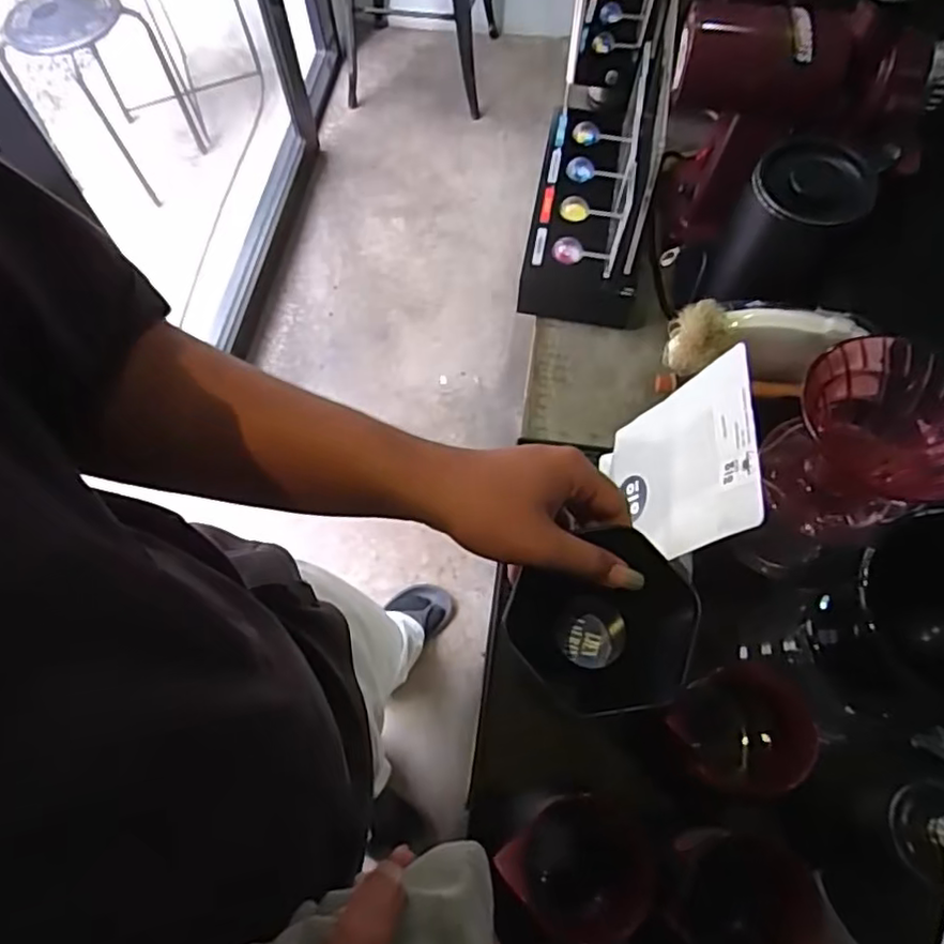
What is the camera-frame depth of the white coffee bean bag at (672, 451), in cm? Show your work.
Edge pixels: (600, 470), (747, 362)
True size across the view: about 13.2 cm
Apparent size = sqrt((747 - 600)^2 + (470 - 362)^2) = 182 px
Focal length: about 670 px
Distance from the camera = focal length * true size / apparent size = 670 * 13.2 / 182 = 48.6 cm
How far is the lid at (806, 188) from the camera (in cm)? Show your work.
Edge pixels: (750, 183), (878, 183)
True size across the view: about 9.8 cm
Apparent size = 878 - 750 = 128 px
Distance from the camera = focal length * true size / apparent size = 670 * 9.8 / 128 = 51.3 cm
